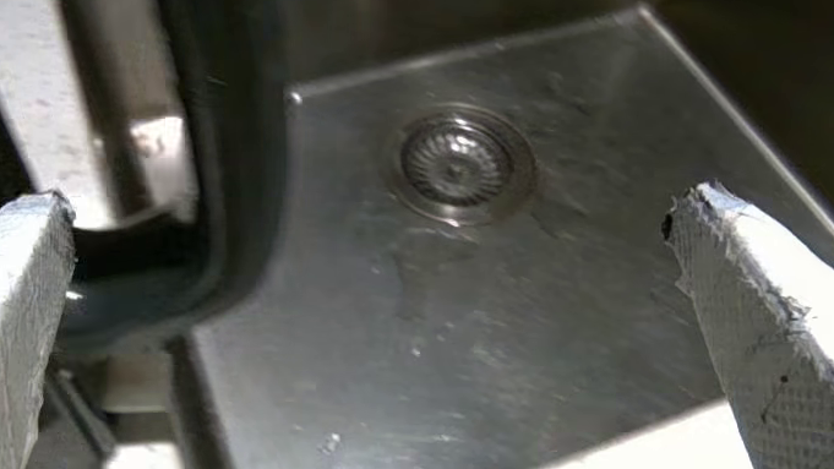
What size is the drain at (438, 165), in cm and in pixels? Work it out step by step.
Real size ≈ 11.3 cm
Opposite edges: (387, 165), (533, 165)
Size in pixels = 533 - 387 = 146 px
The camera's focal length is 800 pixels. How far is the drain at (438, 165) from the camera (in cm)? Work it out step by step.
Distance from the camera = focal length · real size / size in pixels = 800 · 11.3 / 146 = 61.9 cm
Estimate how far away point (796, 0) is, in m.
0.569
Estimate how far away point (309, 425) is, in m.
0.501
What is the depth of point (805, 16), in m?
0.566
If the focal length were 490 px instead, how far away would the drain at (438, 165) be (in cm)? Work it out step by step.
Distance from the camera = focal length · real size / size in pixels = 490 · 11.3 / 146 = 37.9 cm
